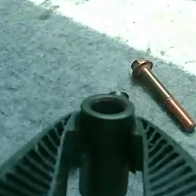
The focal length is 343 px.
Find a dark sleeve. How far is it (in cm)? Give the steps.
Pixel: (106, 152)
Edges: (81, 148), (136, 148)
Size in pixels = 136 - 81 = 55 px
Real size ~ 1.9 cm
Depth = focal length * real size / size in pixels = 343 * 1.9 / 55 = 11.8 cm
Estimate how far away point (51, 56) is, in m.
0.326
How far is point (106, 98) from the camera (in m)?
0.123
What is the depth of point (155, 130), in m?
0.114
